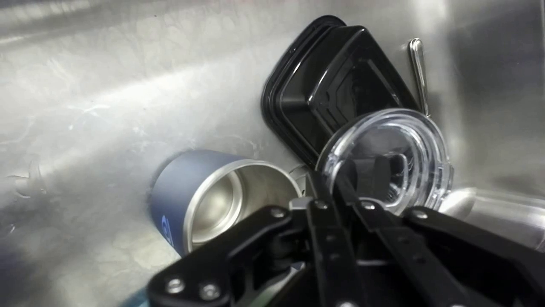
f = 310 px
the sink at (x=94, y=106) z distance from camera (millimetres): 239
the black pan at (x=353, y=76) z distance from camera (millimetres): 310
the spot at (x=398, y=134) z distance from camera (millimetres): 188
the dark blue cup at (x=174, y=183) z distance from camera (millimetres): 229
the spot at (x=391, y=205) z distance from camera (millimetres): 197
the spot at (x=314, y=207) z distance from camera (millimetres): 127
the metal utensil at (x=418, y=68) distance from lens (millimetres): 426
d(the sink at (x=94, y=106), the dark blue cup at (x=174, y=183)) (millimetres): 87
